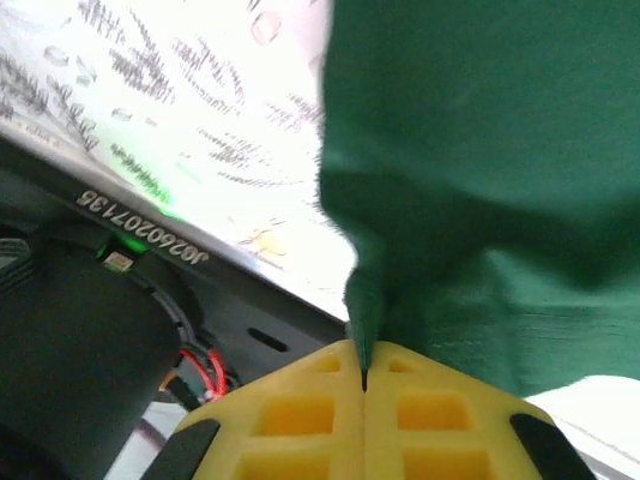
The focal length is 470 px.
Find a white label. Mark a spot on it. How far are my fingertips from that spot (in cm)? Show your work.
Where the fingertips would meet: pixel (364, 363), depth ≈ 9.4 cm
White label: pixel (94, 201), depth ≈ 15.1 cm
Forward = object depth − fingertip depth = 15.1 − 9.4 = 5.7 cm
Right of the fingertips ≈ -8.7 cm
Down from the fingertips ≈ -3.2 cm
Distance = √(forward² + right² + down²) = √(5.7² + (-8.7)² + (-3.2)²) = 10.9 cm
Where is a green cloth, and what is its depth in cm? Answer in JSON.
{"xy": [527, 161], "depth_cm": 10.4}
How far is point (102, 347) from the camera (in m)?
0.130
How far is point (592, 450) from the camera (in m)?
0.174
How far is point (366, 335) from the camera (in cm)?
8.9
